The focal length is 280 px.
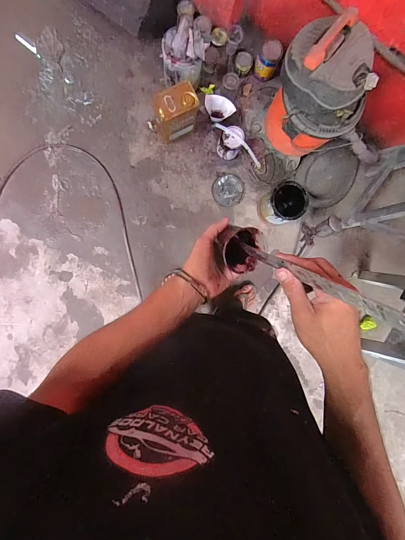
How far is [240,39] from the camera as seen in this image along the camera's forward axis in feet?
3.87

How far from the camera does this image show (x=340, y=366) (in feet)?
1.08

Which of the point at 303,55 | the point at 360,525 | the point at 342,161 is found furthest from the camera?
the point at 342,161

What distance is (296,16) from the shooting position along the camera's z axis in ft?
3.34

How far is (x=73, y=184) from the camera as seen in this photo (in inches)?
49.06

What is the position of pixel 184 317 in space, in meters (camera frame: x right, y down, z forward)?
(-0.028, 0.073, 0.441)

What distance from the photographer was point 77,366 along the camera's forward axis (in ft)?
1.14

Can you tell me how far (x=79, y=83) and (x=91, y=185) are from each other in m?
0.41

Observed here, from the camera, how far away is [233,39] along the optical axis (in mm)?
1172

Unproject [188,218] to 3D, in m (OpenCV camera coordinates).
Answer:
(-0.068, -0.241, 1.329)

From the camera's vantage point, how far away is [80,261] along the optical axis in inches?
50.48

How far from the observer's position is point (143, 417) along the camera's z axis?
0.24 m

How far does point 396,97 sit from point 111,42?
1135 millimetres

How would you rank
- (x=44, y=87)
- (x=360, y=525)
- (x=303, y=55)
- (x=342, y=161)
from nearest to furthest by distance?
(x=360, y=525)
(x=303, y=55)
(x=44, y=87)
(x=342, y=161)

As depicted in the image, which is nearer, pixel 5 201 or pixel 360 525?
pixel 360 525

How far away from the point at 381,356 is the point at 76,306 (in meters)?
1.28

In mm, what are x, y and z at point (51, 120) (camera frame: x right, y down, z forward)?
(-633, -624, 1189)

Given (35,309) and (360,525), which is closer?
(360,525)

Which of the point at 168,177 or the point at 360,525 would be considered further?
the point at 168,177

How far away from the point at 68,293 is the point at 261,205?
97.1cm

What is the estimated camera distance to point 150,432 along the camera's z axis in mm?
222

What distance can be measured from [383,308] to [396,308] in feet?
0.21

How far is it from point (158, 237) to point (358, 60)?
37.31 inches
